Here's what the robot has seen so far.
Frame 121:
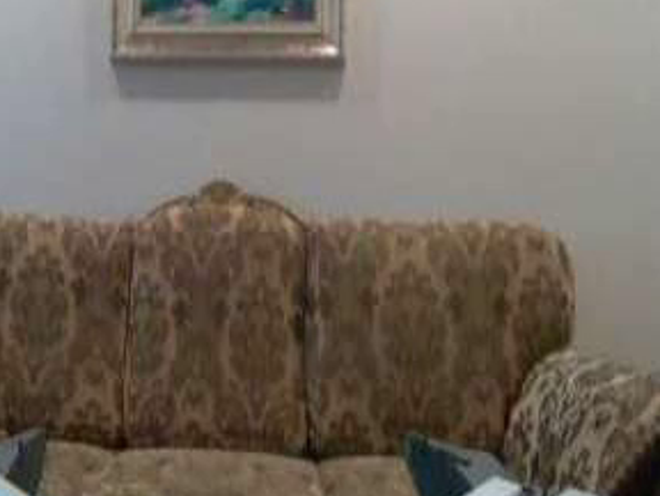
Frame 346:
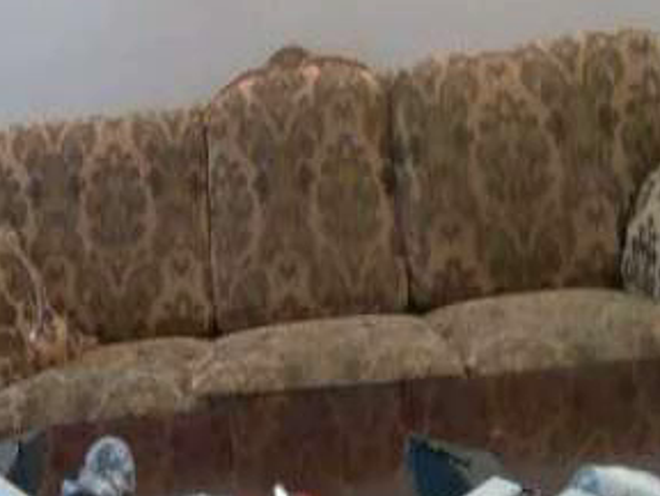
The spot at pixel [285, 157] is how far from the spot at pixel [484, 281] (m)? 0.58
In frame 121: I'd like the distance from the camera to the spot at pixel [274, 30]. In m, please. 2.50
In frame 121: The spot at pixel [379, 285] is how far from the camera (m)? 2.19
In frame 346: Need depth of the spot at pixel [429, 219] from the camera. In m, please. 2.06
